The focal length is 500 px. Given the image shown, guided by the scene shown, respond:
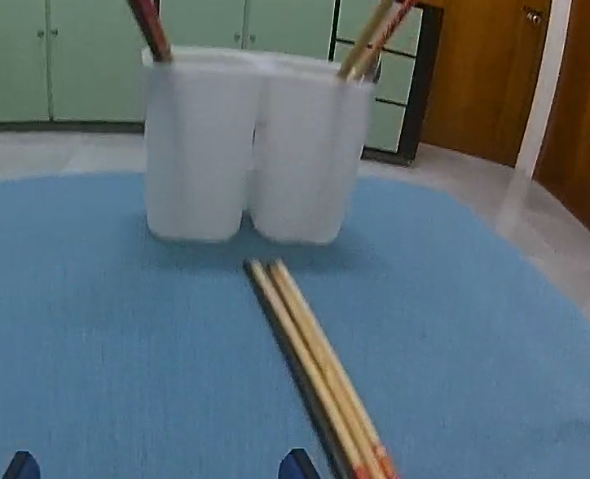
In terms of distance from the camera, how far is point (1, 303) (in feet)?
0.79

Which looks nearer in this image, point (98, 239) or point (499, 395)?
point (499, 395)

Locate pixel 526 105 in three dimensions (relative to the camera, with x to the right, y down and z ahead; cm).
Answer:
(142.9, -83.8, 273.0)

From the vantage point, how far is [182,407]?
20.7 centimetres

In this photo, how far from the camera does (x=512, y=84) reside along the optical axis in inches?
104.84

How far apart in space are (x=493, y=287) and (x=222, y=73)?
251mm

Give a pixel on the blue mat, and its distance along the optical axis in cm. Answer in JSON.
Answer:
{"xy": [78, 362], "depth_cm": 21.7}

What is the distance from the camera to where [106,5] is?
5.931ft

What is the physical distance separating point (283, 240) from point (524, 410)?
0.20 m

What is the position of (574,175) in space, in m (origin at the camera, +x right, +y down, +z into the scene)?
(1.655, -0.433, 2.578)

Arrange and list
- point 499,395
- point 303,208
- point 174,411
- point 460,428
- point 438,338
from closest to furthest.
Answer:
point 174,411 < point 460,428 < point 499,395 < point 438,338 < point 303,208

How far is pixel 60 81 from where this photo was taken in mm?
1936

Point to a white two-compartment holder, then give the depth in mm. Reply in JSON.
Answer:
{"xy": [252, 146], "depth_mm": 314}

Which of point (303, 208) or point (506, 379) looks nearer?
point (506, 379)

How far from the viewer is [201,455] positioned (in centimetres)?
18.8

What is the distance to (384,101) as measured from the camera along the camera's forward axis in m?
2.13

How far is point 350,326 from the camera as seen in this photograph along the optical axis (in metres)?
0.29

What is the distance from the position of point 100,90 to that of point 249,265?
1957 mm

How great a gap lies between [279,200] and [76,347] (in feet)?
0.56
